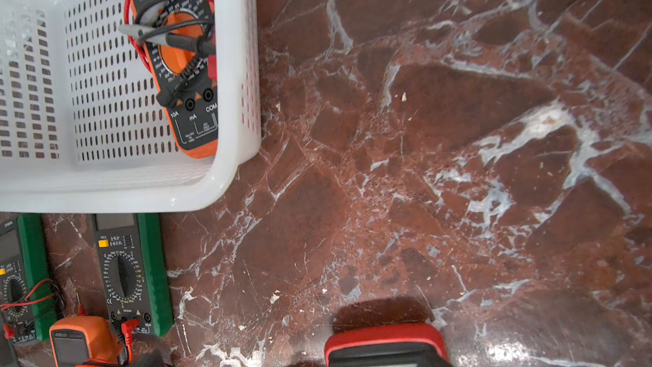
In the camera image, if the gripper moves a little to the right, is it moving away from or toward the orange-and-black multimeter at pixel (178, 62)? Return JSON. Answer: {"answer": "away from"}
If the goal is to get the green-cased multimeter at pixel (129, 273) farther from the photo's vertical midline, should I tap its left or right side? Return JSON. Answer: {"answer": "right"}
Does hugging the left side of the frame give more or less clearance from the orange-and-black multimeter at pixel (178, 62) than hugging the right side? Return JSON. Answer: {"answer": "less"}
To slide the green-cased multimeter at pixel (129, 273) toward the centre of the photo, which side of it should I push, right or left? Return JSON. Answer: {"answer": "left"}
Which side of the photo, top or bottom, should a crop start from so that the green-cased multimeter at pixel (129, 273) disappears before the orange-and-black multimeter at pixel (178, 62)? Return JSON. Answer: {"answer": "bottom"}
